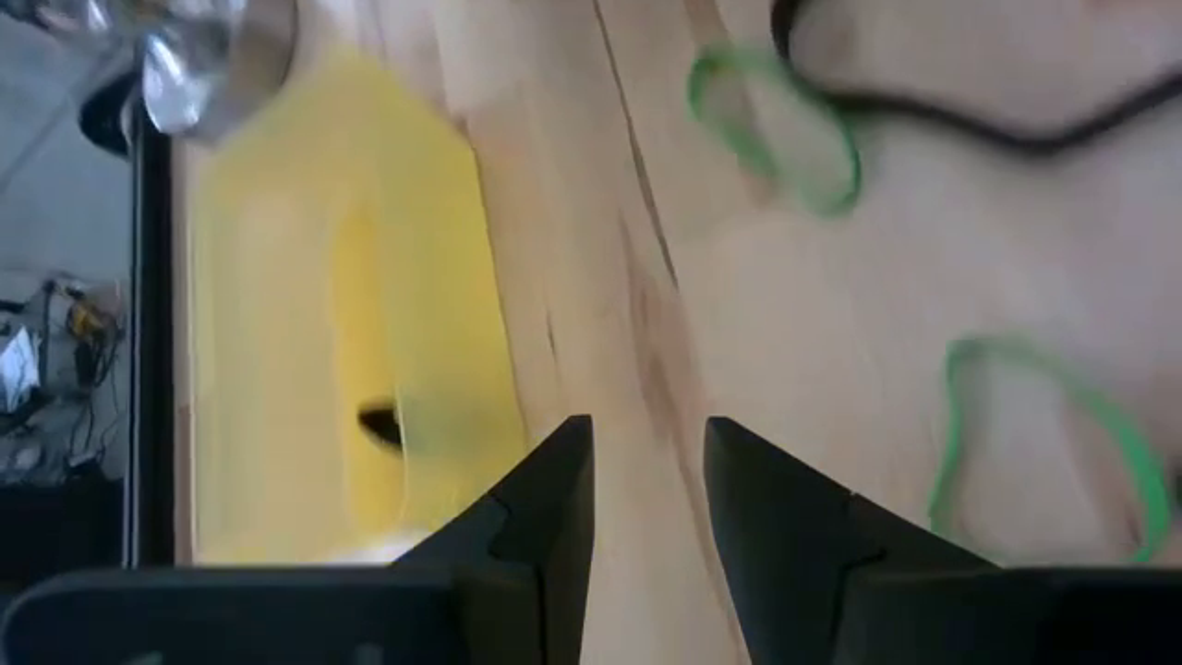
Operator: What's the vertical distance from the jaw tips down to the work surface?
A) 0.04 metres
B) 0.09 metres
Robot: B) 0.09 metres
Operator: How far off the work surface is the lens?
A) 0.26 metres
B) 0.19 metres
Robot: B) 0.19 metres
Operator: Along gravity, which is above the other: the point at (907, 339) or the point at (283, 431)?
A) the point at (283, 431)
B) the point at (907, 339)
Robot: A) the point at (283, 431)
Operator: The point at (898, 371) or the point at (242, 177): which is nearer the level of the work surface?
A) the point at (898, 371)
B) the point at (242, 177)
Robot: A) the point at (898, 371)
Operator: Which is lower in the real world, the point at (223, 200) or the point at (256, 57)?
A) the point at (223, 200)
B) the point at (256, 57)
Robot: B) the point at (256, 57)
